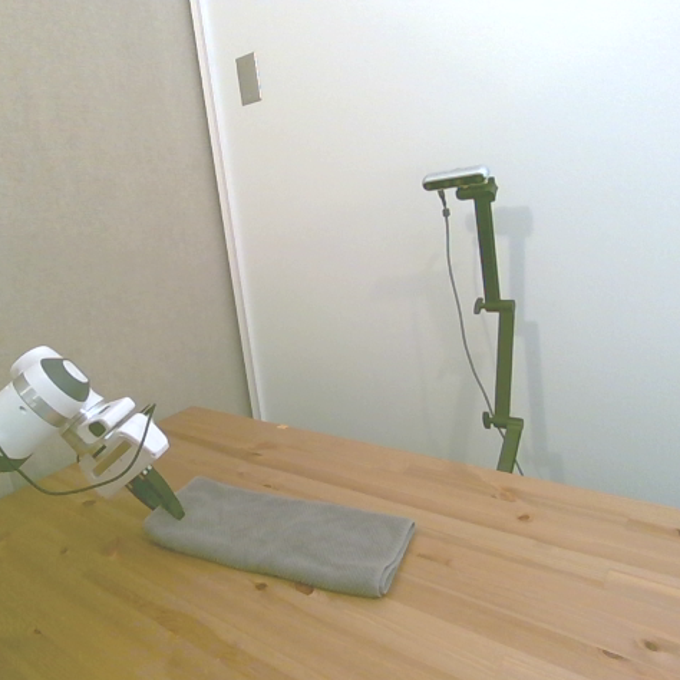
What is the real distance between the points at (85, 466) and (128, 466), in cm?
10.3
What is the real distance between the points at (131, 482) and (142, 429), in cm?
12.4
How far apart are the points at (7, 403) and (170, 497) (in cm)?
28.4
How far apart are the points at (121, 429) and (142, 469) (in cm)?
8.6
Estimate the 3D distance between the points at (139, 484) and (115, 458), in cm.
6.8
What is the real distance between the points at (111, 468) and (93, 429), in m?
0.090
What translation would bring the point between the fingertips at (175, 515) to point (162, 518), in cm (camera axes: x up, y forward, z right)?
-0.5, 0.1, -2.1
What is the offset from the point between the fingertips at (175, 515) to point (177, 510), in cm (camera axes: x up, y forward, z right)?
1.5, -2.0, 0.6
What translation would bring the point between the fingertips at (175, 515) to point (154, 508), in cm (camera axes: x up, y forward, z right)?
1.2, 0.0, -3.5
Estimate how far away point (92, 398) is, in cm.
88.8
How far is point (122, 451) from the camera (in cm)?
87.6
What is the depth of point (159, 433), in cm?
86.0
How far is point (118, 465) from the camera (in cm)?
89.4
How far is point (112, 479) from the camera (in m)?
0.920
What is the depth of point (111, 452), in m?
0.891
